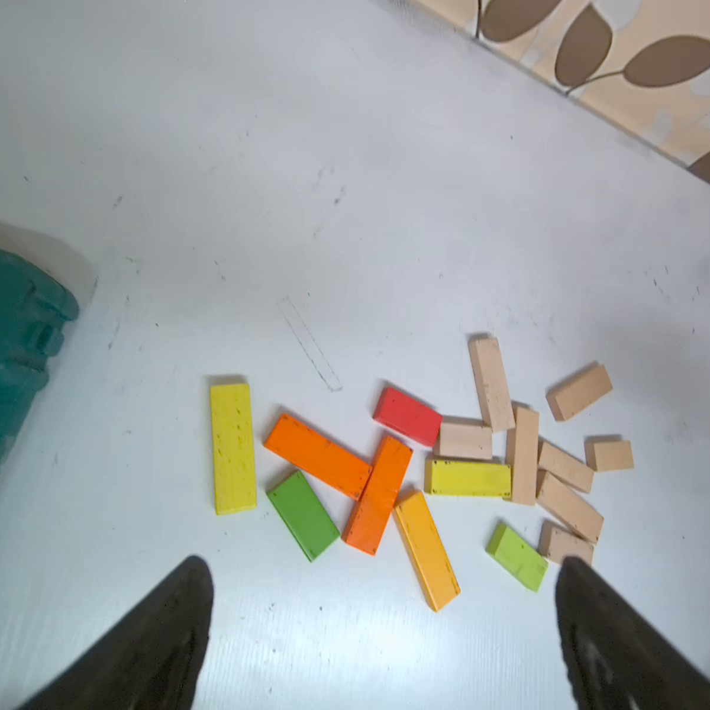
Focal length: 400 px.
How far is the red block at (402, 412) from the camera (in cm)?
38.2
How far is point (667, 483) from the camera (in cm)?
49.2
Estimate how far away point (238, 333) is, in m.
0.326
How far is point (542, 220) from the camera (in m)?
0.487
